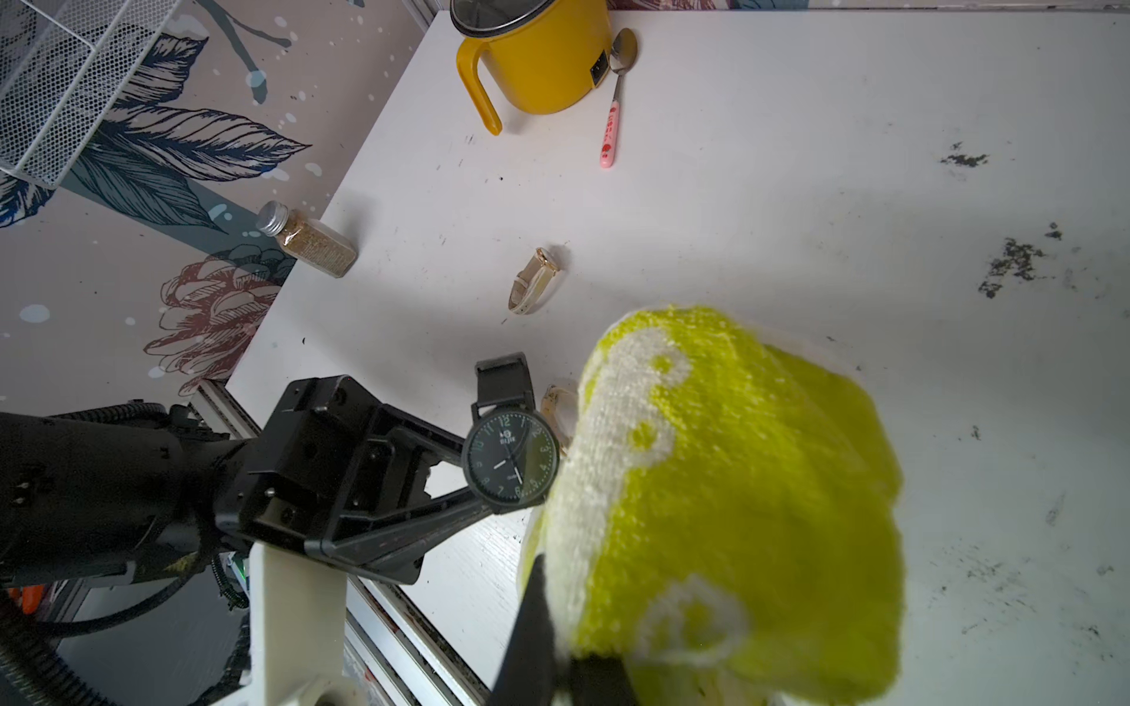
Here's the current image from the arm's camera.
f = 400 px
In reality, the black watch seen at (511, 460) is 3.5 cm wide.
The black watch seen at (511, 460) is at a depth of 16.2 cm.
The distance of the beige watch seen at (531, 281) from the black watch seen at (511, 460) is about 31.3 cm.
